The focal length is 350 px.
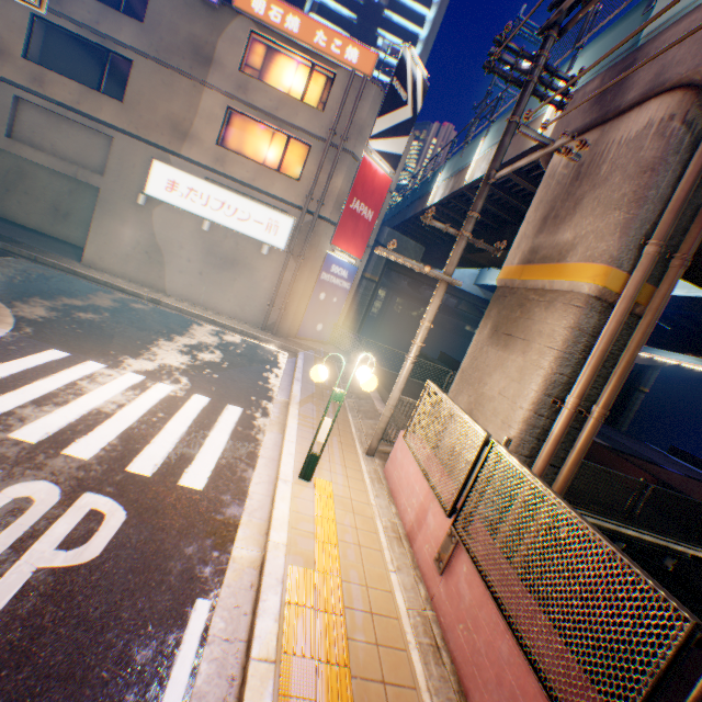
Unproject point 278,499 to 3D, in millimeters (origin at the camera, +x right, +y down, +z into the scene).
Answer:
(-1075, 2190, 5172)

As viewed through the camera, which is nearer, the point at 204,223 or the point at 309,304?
the point at 204,223

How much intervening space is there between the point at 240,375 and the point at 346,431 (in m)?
3.66

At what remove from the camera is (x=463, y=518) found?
404cm

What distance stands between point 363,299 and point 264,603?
28982 millimetres

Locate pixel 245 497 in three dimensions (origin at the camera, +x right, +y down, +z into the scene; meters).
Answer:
(-1.59, 2.20, 5.27)

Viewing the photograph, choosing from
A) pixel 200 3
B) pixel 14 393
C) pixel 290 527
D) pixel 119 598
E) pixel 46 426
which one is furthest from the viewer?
pixel 200 3

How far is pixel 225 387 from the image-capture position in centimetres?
890

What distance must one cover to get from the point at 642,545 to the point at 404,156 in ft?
62.5

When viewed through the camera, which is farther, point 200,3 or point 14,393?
point 200,3

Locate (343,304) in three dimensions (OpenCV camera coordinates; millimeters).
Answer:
(-387, -2532, 19062)

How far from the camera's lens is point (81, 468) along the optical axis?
4.59 metres

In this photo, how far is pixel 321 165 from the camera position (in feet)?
49.6

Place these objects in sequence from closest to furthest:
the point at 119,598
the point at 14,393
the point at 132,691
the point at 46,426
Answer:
1. the point at 132,691
2. the point at 119,598
3. the point at 46,426
4. the point at 14,393

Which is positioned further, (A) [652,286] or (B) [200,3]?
(B) [200,3]

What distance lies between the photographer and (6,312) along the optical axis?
819 centimetres

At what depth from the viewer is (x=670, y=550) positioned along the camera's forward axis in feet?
33.7

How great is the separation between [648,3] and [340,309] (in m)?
14.4

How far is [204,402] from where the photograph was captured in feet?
25.3

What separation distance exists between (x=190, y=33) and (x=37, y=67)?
19.7 feet

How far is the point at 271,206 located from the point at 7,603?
15.6 meters

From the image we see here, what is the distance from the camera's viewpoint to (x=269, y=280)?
1623cm

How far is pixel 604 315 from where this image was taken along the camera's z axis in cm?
592
